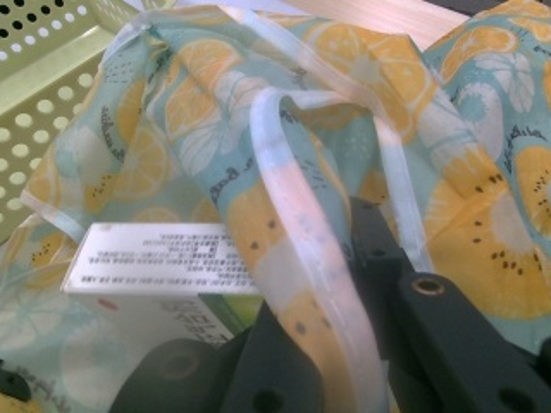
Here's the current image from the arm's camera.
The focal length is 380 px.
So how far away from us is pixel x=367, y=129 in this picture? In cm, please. About 13.2 centimetres from the camera.
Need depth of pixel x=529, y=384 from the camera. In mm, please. 46 millimetres.
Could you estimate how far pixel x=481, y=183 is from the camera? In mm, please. The camera is 108 millimetres from pixel x=481, y=183.
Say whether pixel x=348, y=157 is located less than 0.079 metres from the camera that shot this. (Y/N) N
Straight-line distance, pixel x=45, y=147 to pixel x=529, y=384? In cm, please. I get 29.6 centimetres.
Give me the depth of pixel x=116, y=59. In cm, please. Looks like 18.1 centimetres.
